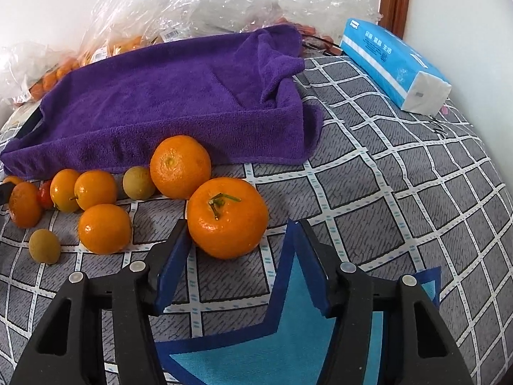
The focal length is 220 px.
**Identify the direction, left or right, in which the big orange at (103,228) must move to be horizontally centred in the picture.**
right

**To put the big orange at (103,228) where the larger orange at (228,214) is, should it go right or left in the photo?**
right

**With the larger orange at (228,214) as the reference, is the blue tissue pack to its left or right in the image?**
right

